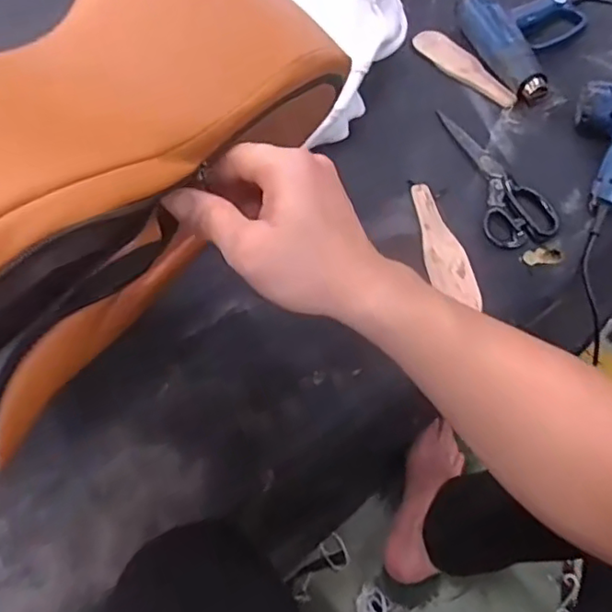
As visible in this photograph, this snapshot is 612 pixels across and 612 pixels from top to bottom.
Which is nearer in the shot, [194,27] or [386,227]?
[194,27]

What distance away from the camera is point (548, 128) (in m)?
0.862

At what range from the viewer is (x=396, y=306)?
0.338 metres

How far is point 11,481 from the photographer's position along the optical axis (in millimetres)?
783

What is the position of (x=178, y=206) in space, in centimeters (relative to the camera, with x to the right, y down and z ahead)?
(-7.4, -5.9, 35.6)

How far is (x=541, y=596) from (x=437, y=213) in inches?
21.06

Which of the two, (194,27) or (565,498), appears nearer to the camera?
(565,498)

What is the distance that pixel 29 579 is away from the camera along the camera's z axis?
2.381ft

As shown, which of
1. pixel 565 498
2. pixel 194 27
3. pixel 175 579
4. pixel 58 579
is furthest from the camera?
pixel 58 579

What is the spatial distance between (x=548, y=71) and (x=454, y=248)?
45.9cm

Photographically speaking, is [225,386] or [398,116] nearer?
[225,386]

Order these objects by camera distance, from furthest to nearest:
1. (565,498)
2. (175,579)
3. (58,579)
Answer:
(58,579) → (175,579) → (565,498)

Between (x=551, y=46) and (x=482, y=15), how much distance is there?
150 mm

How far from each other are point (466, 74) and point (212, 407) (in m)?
0.659

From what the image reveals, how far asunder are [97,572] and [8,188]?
547mm

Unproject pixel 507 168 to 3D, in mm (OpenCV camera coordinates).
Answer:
(289, -197, 830)

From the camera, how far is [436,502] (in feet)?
2.754

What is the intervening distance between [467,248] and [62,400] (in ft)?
1.788

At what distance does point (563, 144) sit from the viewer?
0.844m

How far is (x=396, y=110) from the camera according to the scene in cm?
94.6

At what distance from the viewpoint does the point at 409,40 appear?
102.9 cm

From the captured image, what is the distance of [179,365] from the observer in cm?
78.5

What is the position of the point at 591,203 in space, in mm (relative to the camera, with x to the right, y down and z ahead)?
(380, -136, 770)
